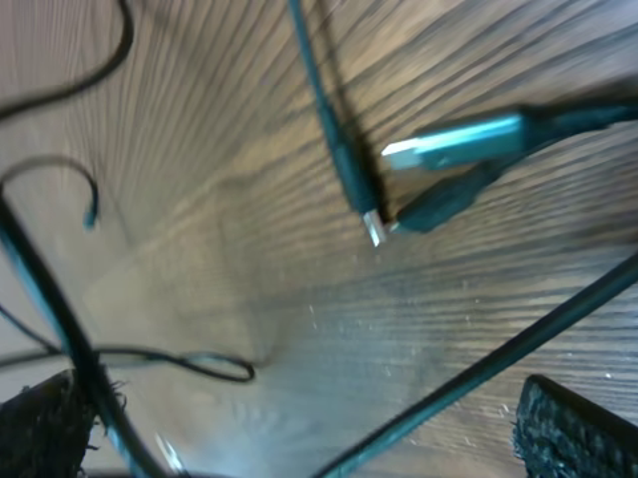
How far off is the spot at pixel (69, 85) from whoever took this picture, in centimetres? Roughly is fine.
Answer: The estimated depth of the spot at pixel (69, 85) from the camera is 32 centimetres.
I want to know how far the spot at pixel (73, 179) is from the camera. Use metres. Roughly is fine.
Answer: From where the picture was taken, the spot at pixel (73, 179) is about 0.43 metres away.
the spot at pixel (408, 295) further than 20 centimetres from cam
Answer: no
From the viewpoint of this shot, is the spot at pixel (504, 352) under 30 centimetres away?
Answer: yes
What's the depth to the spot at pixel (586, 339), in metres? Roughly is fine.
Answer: From the viewpoint of this photo, the spot at pixel (586, 339) is 0.12 metres away.
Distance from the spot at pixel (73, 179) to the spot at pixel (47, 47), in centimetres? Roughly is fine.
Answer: Between the spot at pixel (47, 47) and the spot at pixel (73, 179), the distance is 15 centimetres.
